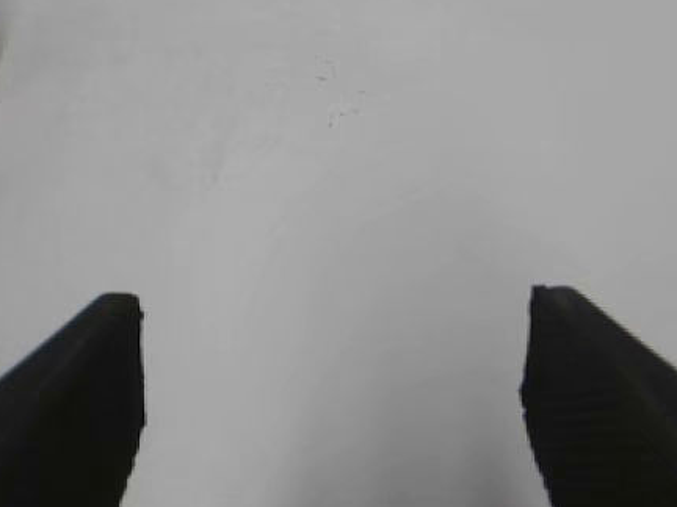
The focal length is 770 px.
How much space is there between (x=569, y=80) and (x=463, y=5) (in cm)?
9.1

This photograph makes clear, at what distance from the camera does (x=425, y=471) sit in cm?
34.1

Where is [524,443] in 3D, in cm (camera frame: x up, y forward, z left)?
(-8.3, 34.7, -8.1)

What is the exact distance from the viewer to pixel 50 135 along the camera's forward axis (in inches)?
17.49

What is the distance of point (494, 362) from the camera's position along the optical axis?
366 millimetres

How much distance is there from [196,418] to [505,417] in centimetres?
13.8

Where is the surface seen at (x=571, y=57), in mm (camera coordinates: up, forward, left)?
(122, 470, -145)

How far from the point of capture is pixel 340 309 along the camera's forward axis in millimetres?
382

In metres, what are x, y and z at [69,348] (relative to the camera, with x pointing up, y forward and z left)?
(-0.012, 0.099, 0.034)

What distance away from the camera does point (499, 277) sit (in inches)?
15.34

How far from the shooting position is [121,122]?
0.45 m

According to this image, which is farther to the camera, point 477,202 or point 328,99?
point 328,99

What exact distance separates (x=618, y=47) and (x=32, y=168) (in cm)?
35.9

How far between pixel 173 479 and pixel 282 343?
0.250 ft

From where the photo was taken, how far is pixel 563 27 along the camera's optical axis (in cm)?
48.4

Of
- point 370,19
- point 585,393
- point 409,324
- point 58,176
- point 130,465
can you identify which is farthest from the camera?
point 370,19

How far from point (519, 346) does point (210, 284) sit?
0.506 feet

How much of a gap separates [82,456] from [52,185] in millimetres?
356

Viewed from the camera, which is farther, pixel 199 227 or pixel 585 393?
pixel 199 227

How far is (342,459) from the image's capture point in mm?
345

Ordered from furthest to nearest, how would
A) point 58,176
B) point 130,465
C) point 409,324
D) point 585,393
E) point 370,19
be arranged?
point 370,19 > point 58,176 > point 409,324 > point 130,465 > point 585,393

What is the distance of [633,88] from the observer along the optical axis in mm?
455

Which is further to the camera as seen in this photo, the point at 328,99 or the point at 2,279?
the point at 328,99
